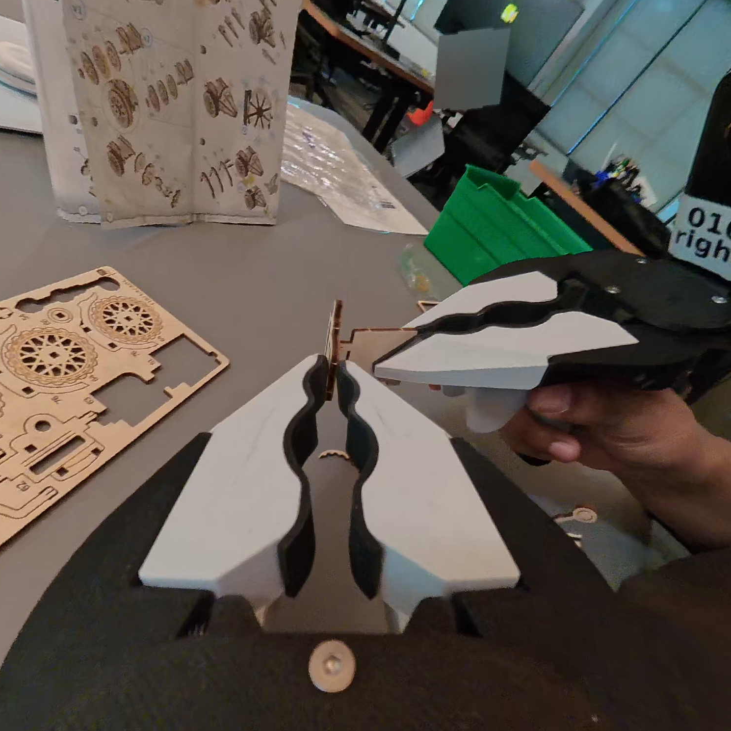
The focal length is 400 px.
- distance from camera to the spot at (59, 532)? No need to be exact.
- about 0.13 m
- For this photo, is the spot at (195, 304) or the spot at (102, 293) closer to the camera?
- the spot at (102, 293)
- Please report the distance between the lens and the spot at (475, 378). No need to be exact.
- about 0.16 m
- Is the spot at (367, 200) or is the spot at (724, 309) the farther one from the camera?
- the spot at (367, 200)
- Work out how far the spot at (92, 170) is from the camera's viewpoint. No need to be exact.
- about 0.21 m
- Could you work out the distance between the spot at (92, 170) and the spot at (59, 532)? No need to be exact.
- about 0.19 m
